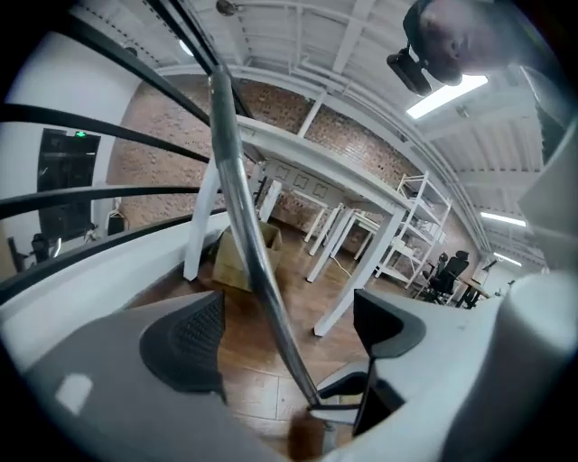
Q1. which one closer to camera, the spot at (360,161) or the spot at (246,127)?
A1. spot at (246,127)

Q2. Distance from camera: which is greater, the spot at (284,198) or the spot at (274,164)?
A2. spot at (284,198)

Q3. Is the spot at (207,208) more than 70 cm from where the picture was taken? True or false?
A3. false

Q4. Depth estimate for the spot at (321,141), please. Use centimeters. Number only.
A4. 201.0

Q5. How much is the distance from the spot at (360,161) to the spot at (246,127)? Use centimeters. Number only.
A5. 230.1

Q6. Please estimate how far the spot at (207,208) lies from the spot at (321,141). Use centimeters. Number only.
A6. 222.0

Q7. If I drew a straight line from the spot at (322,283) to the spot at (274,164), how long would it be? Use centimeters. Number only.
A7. 99.5

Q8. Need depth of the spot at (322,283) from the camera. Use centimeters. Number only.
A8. 110.9

